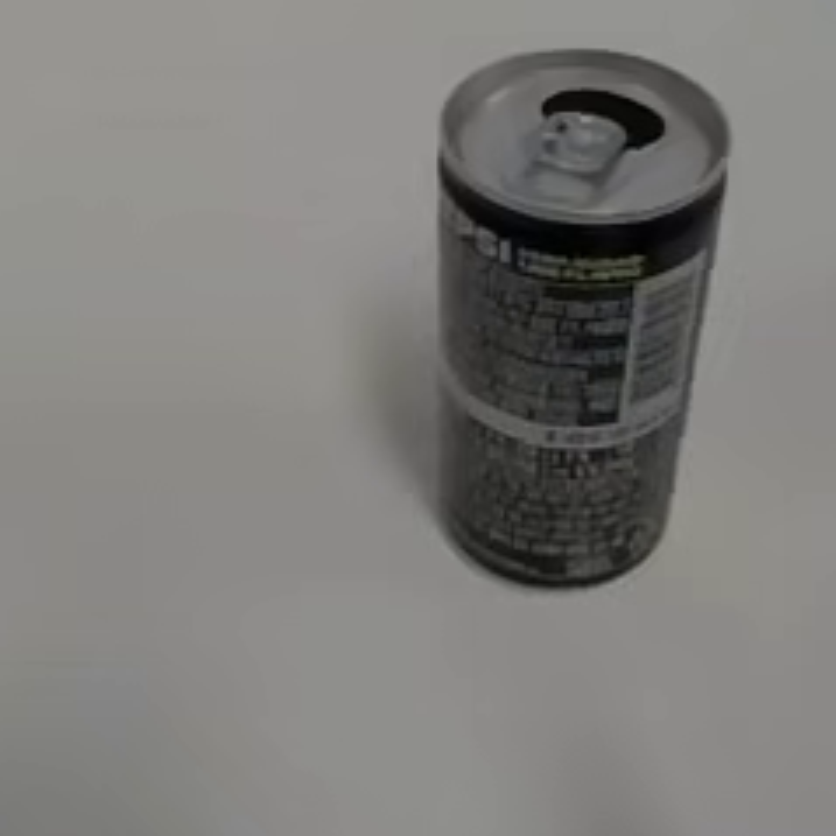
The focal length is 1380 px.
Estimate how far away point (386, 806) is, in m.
0.245
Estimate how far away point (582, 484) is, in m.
0.265
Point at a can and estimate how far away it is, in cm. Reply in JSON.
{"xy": [575, 236], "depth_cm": 22.7}
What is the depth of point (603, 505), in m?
0.269
